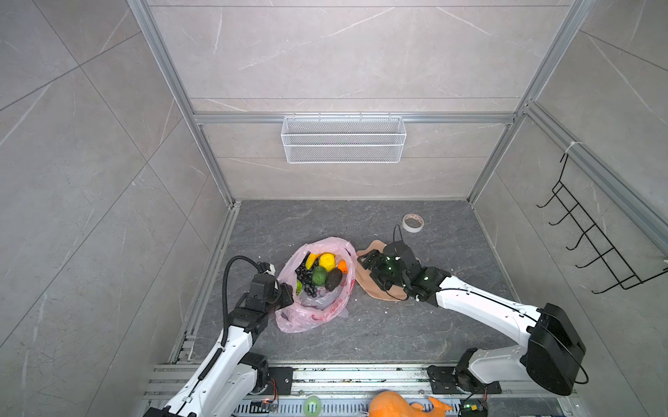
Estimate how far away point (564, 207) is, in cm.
76.5
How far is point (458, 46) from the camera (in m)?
0.77
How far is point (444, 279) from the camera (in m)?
0.58
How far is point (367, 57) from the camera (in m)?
0.79
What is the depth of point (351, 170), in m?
1.13
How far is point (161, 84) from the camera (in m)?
0.80
